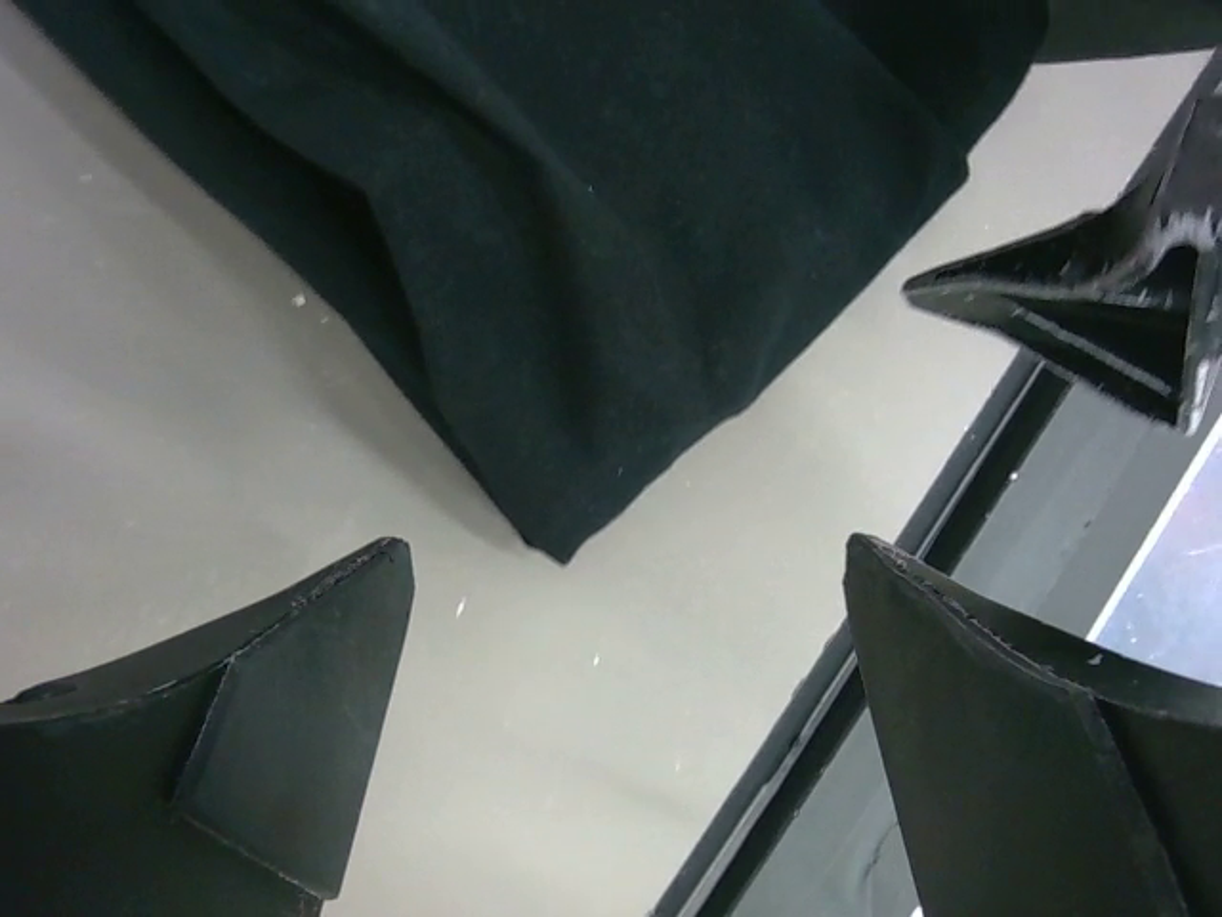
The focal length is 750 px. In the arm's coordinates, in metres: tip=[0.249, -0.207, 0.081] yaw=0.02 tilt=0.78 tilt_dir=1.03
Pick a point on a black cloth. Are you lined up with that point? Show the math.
Black cloth: pixel (583, 218)
Going straight down, the gripper lands at: (542, 499)
Gap right in the picture ≈ 0.001 m
Gap up in the picture ≈ 0.066 m
Picture right, in the arm's axes = (cos(yaw), sin(yaw)) = (cos(0.02), sin(0.02)) = (1.000, 0.020)
Picture up, in the arm's axes = (-sin(yaw), cos(yaw)) = (-0.020, 1.000)
Move = gap right · picture right + gap up · picture up = 0.001 · (1.000, 0.020) + 0.066 · (-0.020, 1.000) = (0.000, 0.066) m
Target = tip + move = (0.249, -0.207) + (0.000, 0.066) = (0.249, -0.141) m
Distance to move = √(0.000² + 0.066²) = 0.066 m
Lined up (within 0.02 m)? 0.066 ≥ 0.02, so no
